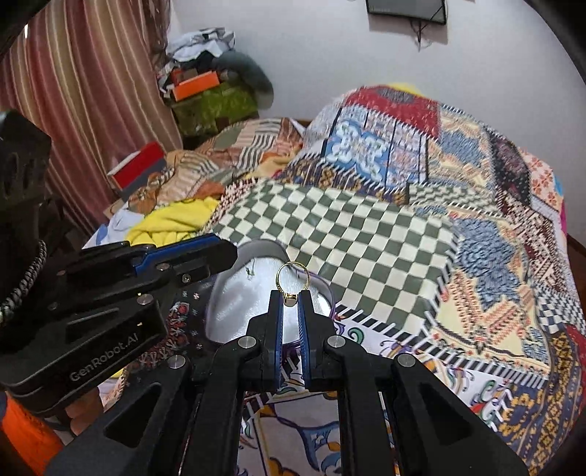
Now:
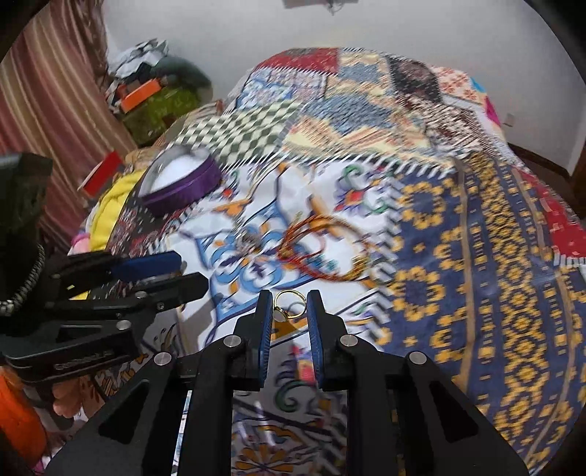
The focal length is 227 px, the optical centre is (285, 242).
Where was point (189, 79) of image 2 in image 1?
[250, 79]
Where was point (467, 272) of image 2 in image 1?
out of view
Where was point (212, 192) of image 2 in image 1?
hidden
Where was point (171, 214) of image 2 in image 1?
hidden
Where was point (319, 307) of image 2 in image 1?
on the gripper
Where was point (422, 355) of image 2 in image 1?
on the gripper
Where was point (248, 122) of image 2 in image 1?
[376, 235]
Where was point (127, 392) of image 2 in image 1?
on the gripper
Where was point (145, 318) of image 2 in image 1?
on the gripper
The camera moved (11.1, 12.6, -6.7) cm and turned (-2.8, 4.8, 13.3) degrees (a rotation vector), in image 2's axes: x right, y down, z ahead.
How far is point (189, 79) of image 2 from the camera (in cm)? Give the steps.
Same point in image 1: (250, 79)
Lens distortion: too large to triangulate
Estimated depth ≈ 116.6 cm
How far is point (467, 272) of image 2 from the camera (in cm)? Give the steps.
Same point in image 1: out of view, so can't triangulate
Estimated depth ≈ 11.6 cm
